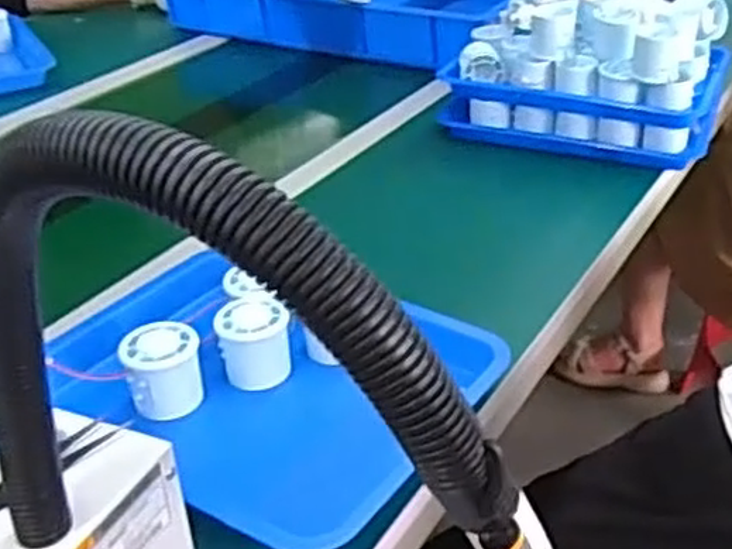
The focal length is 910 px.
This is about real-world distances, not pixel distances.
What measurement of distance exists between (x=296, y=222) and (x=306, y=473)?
51.6 centimetres

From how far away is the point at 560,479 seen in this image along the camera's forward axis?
33.88 inches

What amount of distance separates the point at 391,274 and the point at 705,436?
471mm

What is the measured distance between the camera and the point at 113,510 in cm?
52.1

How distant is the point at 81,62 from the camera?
4.776ft

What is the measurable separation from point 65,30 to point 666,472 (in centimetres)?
120.3

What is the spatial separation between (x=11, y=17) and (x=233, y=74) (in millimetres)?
338

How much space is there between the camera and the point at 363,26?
1.376 metres

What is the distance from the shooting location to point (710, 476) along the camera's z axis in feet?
2.767

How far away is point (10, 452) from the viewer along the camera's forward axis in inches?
18.52

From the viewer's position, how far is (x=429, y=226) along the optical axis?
47.19 inches

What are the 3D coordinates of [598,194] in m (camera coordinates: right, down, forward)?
(0.311, -0.108, 1.187)

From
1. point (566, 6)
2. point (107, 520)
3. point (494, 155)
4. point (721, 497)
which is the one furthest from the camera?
point (494, 155)

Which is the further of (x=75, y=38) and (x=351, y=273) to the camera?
(x=75, y=38)

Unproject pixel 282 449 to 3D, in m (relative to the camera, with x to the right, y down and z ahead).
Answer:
(-0.067, 0.145, 0.769)

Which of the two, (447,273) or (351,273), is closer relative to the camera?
(351,273)

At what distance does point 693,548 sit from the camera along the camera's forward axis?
788 mm

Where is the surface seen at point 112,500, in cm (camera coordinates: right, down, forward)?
(-13.7, 12.4, 52.1)

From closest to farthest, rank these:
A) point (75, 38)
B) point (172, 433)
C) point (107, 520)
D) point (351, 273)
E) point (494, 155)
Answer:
1. point (351, 273)
2. point (107, 520)
3. point (172, 433)
4. point (494, 155)
5. point (75, 38)

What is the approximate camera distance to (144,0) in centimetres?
169.9

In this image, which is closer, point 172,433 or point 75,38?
point 172,433

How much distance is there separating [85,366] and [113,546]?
252mm

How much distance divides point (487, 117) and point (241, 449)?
56.7 cm
